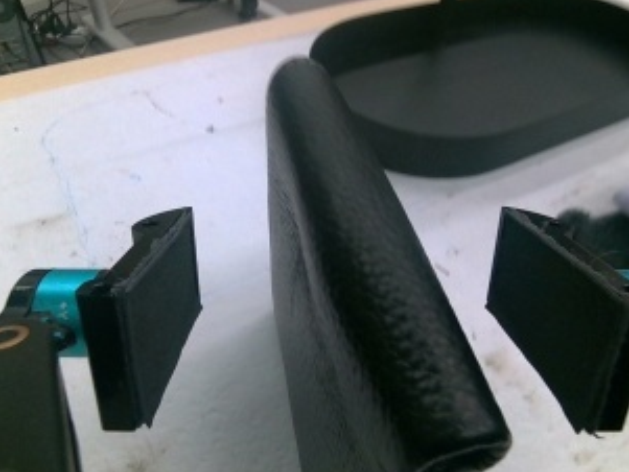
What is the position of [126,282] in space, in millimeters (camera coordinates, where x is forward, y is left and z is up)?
(73, 31, -8)

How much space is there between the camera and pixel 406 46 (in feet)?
1.188

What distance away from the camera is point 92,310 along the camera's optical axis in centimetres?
7.1

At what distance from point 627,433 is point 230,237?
0.185 meters

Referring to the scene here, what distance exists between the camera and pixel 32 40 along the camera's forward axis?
4.331 feet

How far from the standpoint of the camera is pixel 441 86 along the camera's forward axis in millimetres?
334

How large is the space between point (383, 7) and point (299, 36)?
124 mm

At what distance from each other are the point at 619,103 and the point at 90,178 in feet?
1.072

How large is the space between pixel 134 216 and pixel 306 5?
6.465 ft

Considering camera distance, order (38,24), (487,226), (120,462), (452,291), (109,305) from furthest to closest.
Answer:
1. (38,24)
2. (487,226)
3. (452,291)
4. (120,462)
5. (109,305)

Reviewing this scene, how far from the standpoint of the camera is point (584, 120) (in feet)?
0.928

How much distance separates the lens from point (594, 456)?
0.167m

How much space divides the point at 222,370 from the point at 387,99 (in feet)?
0.727

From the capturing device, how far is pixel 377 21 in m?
0.342

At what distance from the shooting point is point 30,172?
25.0 centimetres

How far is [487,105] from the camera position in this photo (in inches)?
12.62

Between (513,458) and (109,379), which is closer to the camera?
(109,379)

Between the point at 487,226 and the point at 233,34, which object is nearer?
the point at 487,226

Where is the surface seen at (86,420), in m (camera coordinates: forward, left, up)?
(0.164, 0.084, -0.068)

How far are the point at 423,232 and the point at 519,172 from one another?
0.278 feet

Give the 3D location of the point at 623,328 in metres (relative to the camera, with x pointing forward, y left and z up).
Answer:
(0.071, -0.048, -0.015)

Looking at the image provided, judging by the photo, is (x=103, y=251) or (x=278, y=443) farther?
(x=103, y=251)

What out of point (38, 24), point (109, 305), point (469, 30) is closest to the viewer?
point (109, 305)
